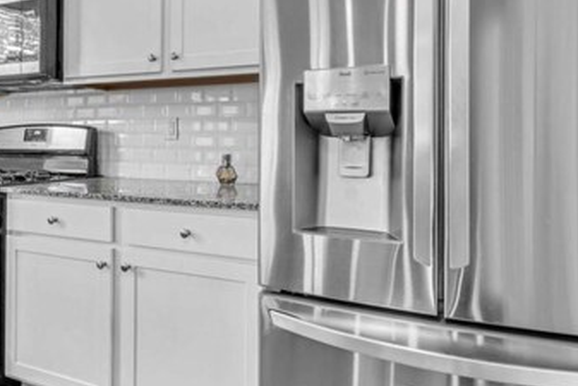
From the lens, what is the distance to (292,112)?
48.9 inches

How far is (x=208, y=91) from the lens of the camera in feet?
8.00

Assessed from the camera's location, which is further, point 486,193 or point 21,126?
point 21,126

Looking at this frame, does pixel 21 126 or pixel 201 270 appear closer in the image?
pixel 201 270

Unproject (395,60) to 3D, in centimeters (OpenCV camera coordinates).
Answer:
(22, -28, 112)

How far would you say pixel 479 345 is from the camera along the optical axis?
43.4 inches

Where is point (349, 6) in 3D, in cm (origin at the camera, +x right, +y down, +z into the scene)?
(13, -42, 115)

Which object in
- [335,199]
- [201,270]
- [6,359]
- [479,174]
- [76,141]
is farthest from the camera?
[76,141]

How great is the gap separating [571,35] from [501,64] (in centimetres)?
13

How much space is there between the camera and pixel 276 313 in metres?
1.28

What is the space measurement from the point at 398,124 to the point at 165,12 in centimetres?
138

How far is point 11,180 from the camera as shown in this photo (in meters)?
2.31

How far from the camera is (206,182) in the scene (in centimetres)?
243

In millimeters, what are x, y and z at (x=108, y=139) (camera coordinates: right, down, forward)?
(-945, -281, 2689)

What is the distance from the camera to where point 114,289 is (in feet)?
6.47

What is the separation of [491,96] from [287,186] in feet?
1.60

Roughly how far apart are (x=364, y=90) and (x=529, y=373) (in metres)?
0.61

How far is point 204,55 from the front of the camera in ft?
6.80

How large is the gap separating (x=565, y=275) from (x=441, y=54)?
18.7 inches

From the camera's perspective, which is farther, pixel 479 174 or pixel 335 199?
pixel 335 199

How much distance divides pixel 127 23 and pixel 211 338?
53.4 inches

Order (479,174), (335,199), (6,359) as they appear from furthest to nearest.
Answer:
1. (6,359)
2. (335,199)
3. (479,174)

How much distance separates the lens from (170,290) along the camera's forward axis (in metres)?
1.86
